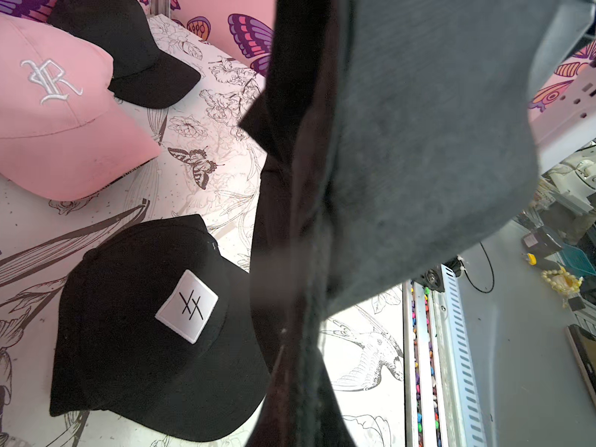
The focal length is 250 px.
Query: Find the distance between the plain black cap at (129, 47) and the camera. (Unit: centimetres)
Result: 41.6 centimetres
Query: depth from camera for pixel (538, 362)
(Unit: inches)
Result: 19.0 inches
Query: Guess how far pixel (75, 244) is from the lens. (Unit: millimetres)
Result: 286 millimetres
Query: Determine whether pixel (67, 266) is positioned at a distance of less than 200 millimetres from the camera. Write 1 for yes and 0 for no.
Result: 0
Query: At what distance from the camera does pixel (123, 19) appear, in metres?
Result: 0.404 metres
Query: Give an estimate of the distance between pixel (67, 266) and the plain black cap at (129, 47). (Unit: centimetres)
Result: 35.1 centimetres
